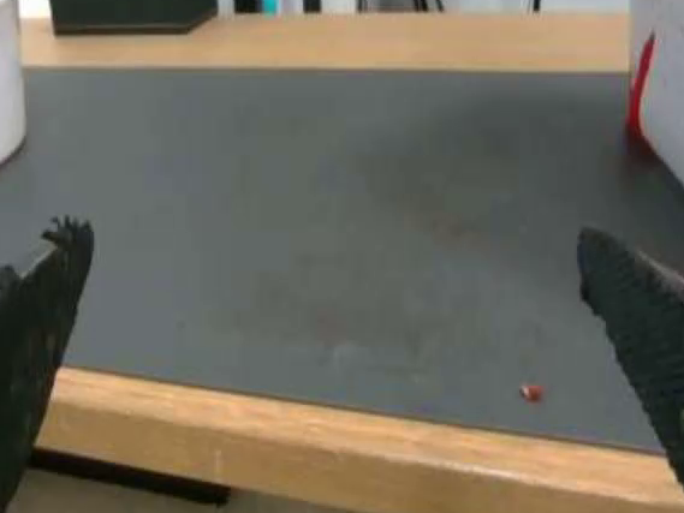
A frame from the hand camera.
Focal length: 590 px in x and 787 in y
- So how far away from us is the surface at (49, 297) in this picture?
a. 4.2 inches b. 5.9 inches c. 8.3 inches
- a.
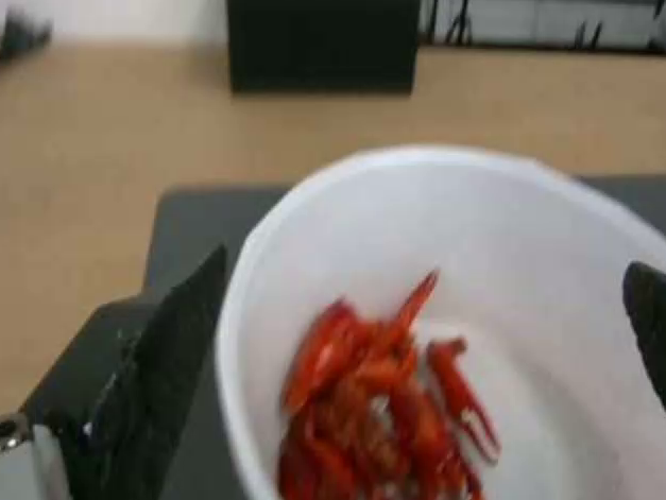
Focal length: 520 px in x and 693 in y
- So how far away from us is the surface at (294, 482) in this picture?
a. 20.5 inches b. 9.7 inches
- b.
